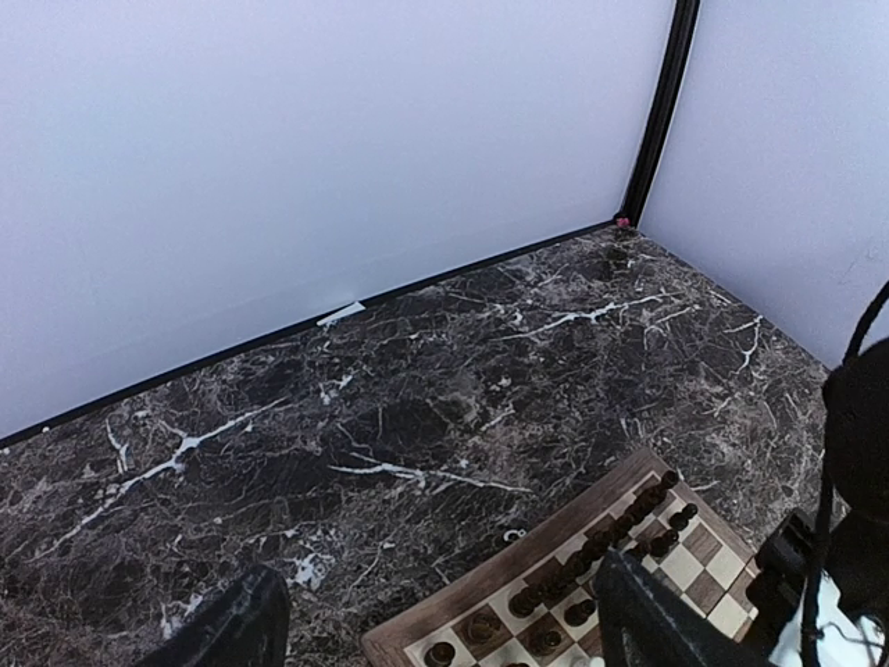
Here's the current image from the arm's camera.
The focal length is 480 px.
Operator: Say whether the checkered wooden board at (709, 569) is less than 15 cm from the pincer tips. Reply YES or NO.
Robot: NO
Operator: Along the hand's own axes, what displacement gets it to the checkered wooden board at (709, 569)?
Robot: right 21.4 cm; down 20.3 cm; forward 13.9 cm
